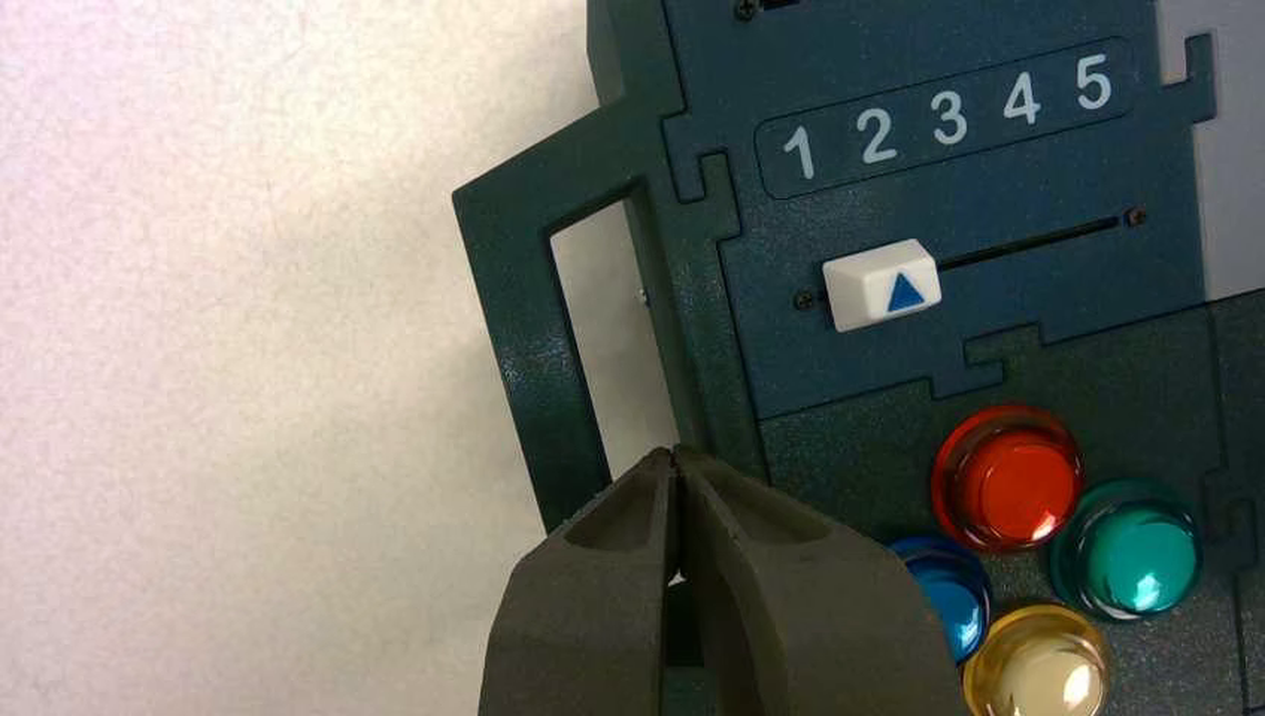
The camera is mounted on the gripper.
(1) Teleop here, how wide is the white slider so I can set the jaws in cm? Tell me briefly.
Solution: 2.0 centimetres
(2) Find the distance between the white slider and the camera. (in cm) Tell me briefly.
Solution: Its depth is about 11.6 centimetres.
